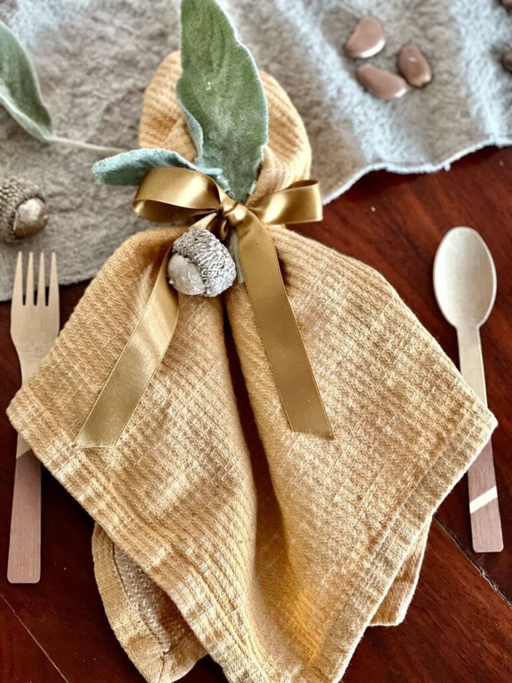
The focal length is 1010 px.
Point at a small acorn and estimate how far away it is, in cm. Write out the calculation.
Position in the image: (200, 264)
Edge pixels: (179, 237), (222, 291)
Apparent size = sqrt((222 - 179)**2 + (291 - 237)**2) = 69 px
Physical size ~ 3.0 cm
Distance = focal length * physical size / apparent size = 1010 * 3.0 / 69 = 43.9 cm
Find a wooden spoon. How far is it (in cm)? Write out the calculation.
Position in the image: (466, 317)
Edge pixels: (461, 227), (488, 549)
Apparent size = sqrt((488 - 461)**2 + (549 - 227)**2) = 323 px
Physical size ~ 16.6 cm
Distance = focal length * physical size / apparent size = 1010 * 16.6 / 323 = 51.9 cm
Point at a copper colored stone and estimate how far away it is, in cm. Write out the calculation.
Position in the image: (381, 82)
Edge pixels: (356, 70), (405, 93)
Apparent size = sqrt((405 - 356)**2 + (93 - 70)**2) = 54 px
Physical size ~ 3.0 cm
Distance = focal length * physical size / apparent size = 1010 * 3.0 / 54 = 56.1 cm
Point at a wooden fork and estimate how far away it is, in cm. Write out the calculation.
Position in the image: (29, 467)
Edge pixels: (23, 582), (31, 255)
Apparent size = sqrt((31 - 23)**2 + (582 - 255)**2) = 327 px
Physical size ~ 15.6 cm
Distance = focal length * physical size / apparent size = 1010 * 15.6 / 327 = 48.2 cm
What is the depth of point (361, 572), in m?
0.448
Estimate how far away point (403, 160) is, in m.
0.547
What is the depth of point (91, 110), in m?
0.546
